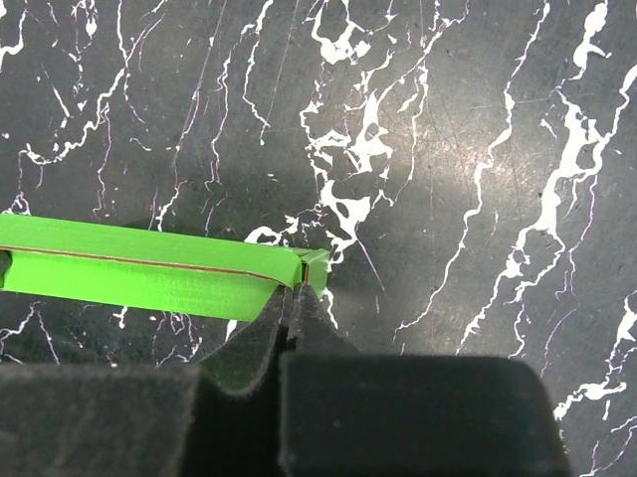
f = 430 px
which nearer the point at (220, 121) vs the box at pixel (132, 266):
the box at pixel (132, 266)
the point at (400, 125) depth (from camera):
22.1 cm
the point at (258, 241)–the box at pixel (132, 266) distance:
8.7 cm
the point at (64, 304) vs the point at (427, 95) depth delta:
4.4 cm
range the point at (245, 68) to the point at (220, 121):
3.1 cm
